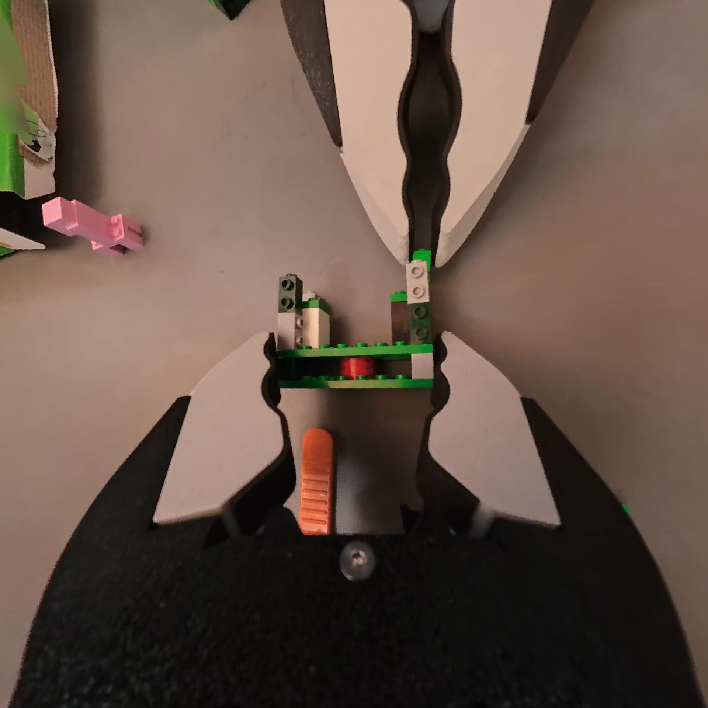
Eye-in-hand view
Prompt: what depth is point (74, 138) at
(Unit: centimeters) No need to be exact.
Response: 22

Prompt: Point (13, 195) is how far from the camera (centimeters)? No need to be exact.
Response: 19

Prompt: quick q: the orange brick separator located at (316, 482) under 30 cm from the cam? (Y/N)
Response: Y.

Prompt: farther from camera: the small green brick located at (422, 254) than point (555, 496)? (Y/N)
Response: Y.

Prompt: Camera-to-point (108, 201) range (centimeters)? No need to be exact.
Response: 20

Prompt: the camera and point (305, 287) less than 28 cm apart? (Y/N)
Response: Y.

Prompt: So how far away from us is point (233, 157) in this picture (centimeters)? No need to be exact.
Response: 18

